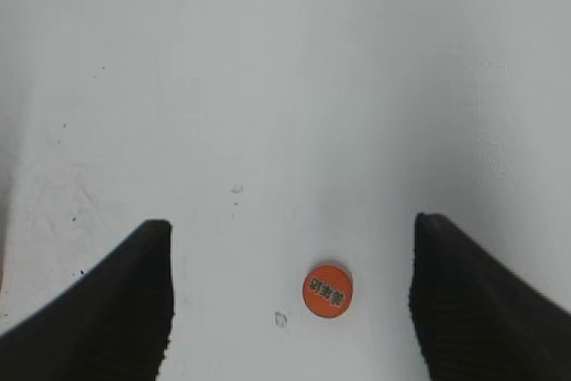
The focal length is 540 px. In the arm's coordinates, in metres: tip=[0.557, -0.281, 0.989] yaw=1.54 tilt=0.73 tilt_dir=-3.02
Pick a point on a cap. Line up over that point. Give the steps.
Cap: pixel (328, 290)
Going straight down, the gripper lands at: (334, 290)
Error right in the picture ~ -0.003 m
Error up in the picture ~ 0.000 m
Picture right, in the arm's axes = (cos(yaw), sin(yaw)) = (cos(1.54), sin(1.54)) = (0.031, 1.000)
Picture up, in the arm's axes = (-sin(yaw), cos(yaw)) = (-1.000, 0.031)
Move = error right * picture right + error up * picture up = -0.003 * (0.031, 1.000) + 0.000 * (-1.000, 0.031) = (0.000, -0.003) m
Goal = tip + move = (0.557, -0.281) + (0.000, -0.003) = (0.557, -0.284) m
Distance to move = sqrt(0.000**2 + (-0.003)**2) = 0.003 m
Already lined up (within 0.02 m)? 0.003 < 0.02, so yes
